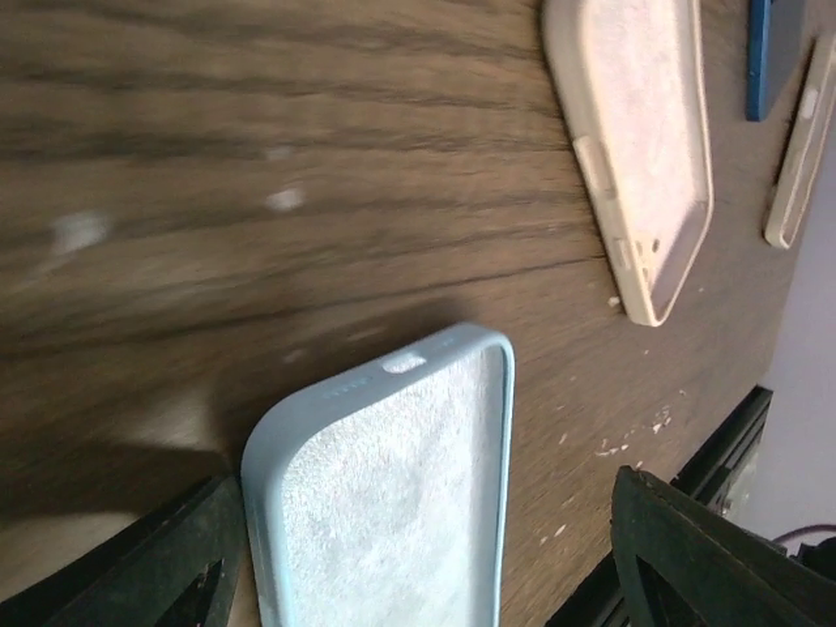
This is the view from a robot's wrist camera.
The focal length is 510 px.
1. Is the beige case at column 640, row 144 located at the right of the gripper, in this picture?
yes
2. Hand frame: the beige case at column 640, row 144's up/down offset from the tool axis?
Looks like 2.0 inches up.
3. Please estimate how far the beige case at column 640, row 144 lies ahead of the gripper tips along its pointing axis.
The beige case at column 640, row 144: 5.0 inches.
